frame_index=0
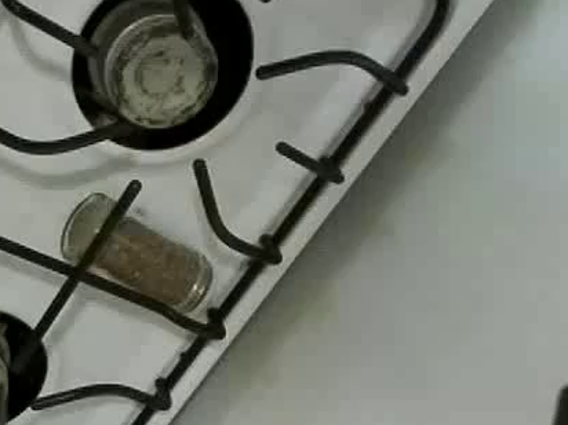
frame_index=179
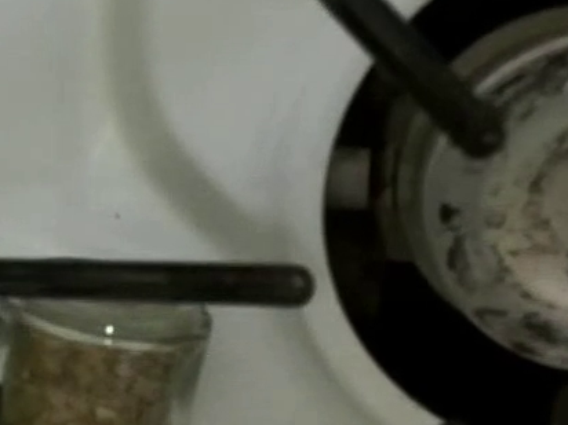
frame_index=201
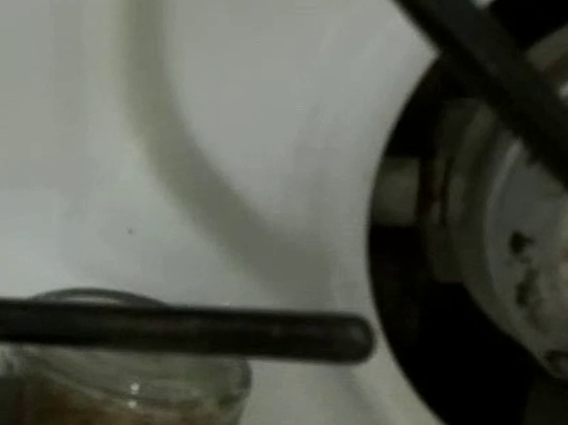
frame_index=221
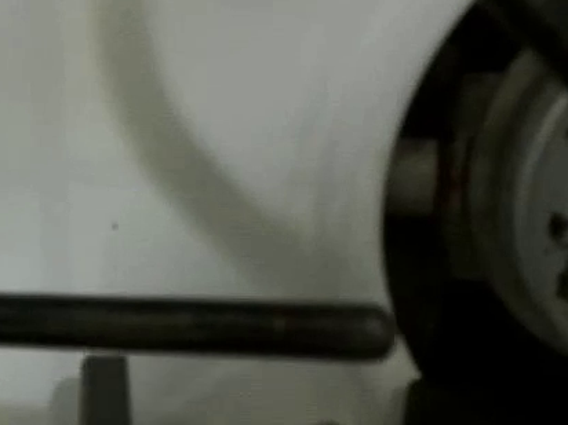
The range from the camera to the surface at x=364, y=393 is 172 mm.
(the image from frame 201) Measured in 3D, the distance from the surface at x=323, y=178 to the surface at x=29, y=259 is 57 mm.
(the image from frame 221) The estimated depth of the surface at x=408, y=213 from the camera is 173 mm.
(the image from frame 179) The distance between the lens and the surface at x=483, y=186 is 189 mm.
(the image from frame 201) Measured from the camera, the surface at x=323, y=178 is 183 mm away.
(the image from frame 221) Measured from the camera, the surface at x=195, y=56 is 161 mm away.
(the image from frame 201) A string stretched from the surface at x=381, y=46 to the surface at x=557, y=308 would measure 51 mm.
